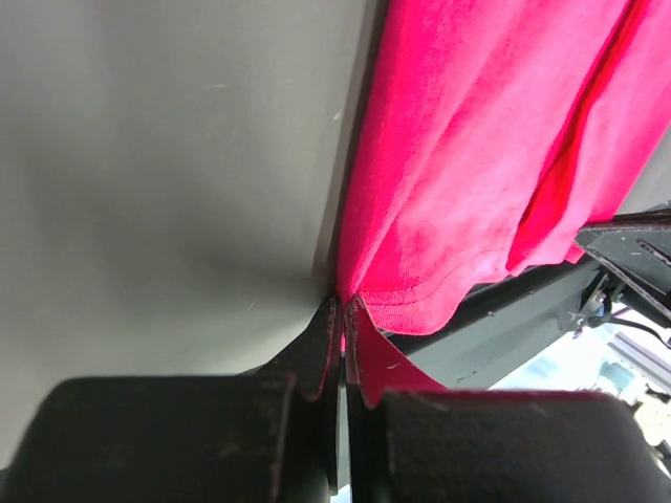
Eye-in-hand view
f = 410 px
Now find how far the spot at pixel x=138, y=42 is from the spot at pixel x=441, y=280.
1: 7 centimetres 2: 14 centimetres 3: 4 centimetres
2: 14 centimetres
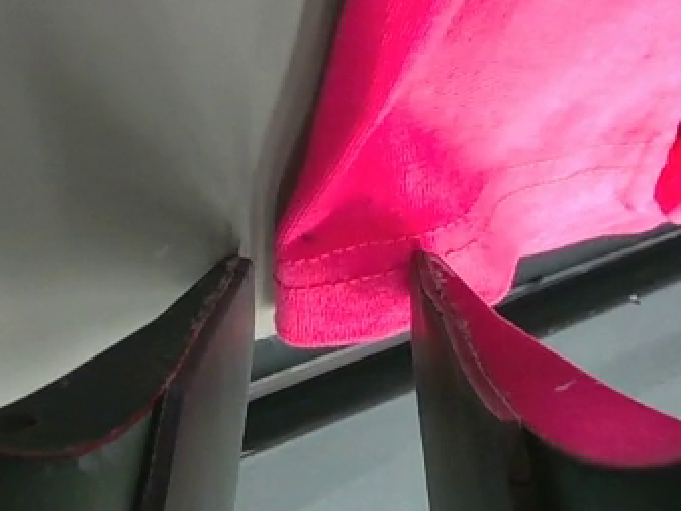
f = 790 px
Now find how far the spot at pixel x=158, y=89 is from the spot at pixel x=384, y=162.
1: 5 centimetres 2: 6 centimetres
1: 5 centimetres
